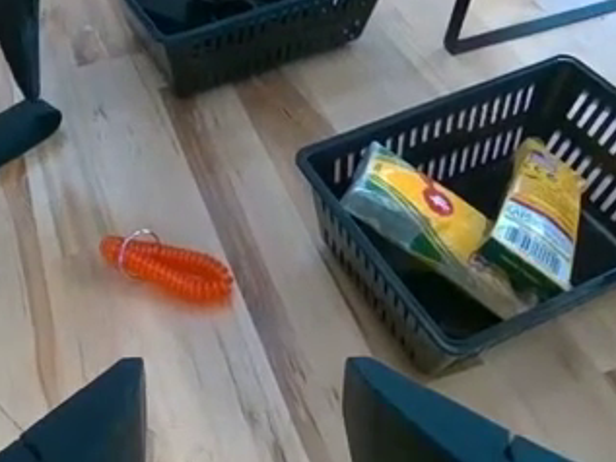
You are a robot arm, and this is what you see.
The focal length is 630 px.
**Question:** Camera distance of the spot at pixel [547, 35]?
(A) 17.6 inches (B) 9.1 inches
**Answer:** A

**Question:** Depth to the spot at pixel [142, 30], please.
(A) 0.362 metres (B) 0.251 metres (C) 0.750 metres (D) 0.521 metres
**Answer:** A

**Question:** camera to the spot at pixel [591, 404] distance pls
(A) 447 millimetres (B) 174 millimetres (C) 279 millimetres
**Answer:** C

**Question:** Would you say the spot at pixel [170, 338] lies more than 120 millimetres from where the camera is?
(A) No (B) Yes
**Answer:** B

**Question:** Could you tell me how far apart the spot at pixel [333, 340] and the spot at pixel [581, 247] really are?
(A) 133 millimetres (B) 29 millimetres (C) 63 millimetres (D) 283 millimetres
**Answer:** A

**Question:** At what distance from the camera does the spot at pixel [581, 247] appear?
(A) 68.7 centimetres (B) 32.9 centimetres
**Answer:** B

